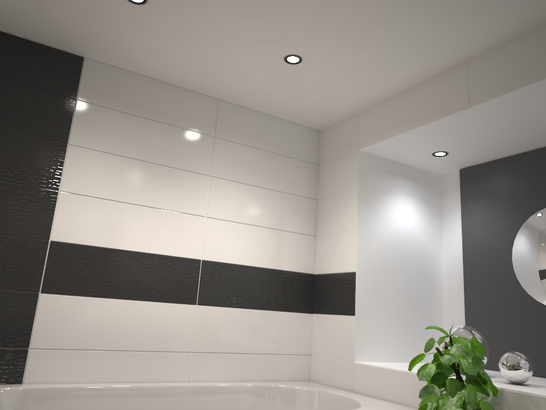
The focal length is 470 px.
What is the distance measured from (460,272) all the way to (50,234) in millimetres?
2708

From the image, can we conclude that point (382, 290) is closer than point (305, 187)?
Yes

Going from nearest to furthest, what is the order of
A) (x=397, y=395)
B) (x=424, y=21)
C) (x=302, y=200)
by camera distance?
1. (x=424, y=21)
2. (x=397, y=395)
3. (x=302, y=200)

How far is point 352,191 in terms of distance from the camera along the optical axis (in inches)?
129

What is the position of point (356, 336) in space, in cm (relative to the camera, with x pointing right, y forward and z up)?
(53, 299, -93)

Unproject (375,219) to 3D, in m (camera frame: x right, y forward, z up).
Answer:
(0.70, 3.26, -0.21)

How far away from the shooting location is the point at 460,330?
265 centimetres

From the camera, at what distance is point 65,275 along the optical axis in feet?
8.48

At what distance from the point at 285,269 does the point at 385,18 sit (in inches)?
70.6

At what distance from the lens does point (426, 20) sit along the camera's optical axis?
2306mm

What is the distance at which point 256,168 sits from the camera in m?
3.37

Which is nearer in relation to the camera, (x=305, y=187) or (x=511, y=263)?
(x=511, y=263)

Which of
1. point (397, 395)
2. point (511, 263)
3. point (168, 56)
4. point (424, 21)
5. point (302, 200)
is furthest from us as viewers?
point (302, 200)

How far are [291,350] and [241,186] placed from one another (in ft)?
3.86

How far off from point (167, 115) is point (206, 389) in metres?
1.72

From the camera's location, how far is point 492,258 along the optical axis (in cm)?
317

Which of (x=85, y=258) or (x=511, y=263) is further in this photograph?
(x=511, y=263)

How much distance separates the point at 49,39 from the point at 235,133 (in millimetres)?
1279

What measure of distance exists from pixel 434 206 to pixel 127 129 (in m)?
2.30

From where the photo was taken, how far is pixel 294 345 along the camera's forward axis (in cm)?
326

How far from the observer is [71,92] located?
278 centimetres

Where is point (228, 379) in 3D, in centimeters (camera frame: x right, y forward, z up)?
(-28, 296, -119)

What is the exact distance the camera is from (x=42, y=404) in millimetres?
2333
